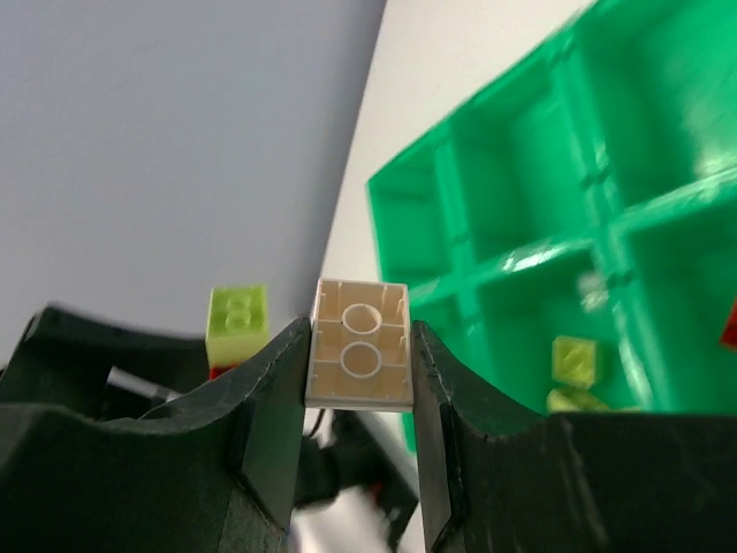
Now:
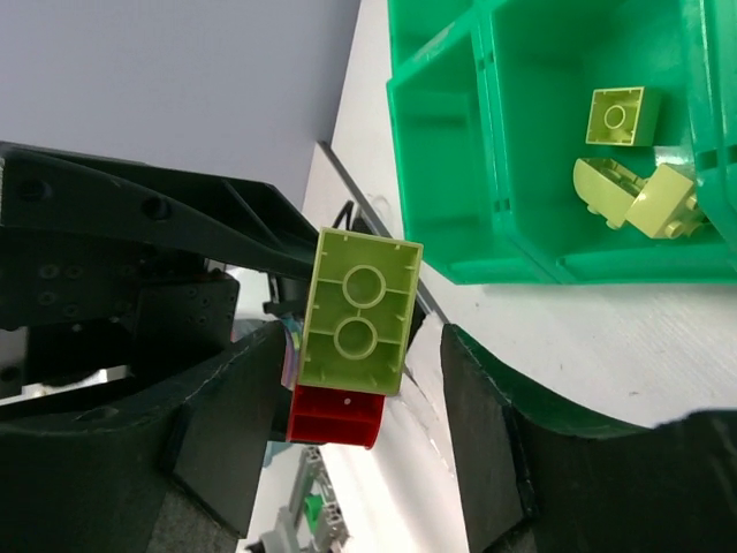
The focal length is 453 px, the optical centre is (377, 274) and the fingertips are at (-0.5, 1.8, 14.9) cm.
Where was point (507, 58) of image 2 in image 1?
[489, 320]
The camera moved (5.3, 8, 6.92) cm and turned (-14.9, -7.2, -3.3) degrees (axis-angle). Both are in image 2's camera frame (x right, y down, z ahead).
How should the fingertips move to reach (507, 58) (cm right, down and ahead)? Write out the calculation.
Same point in image 1: (489, 320)
Lens distortion: small
Corrected for the turn = (489, 320) rotated by (14.9, 7.2, 3.3) degrees = (553, 209)
Shift in y = 209 - 58 = 151 px
Pixels from centre = 209 - 274 = -65 px
Depth = (focal length * move down - pixels from centre * move ahead) / shift = (453 * 8 - (-65) * 6.92) / 151 = (3624 - (-449.8)) / 151 = 4073.8 / 151 = 27.0 cm
Right of the camera = (x - centre x) * depth / focal length = (507 - 377) * 27.0 / 453 = 7.7 cm
Down from the camera = (y - centre y) * depth / focal length = (58 - 274) * 27.0 / 453 = -12.9 cm
Offset = (right, down, depth) - fingertips = (7.7, -12.9, 27.0) - (-0.5, 1.8, 14.9) = (8.2, -14.7, 12.1) cm
Between the fingers? no
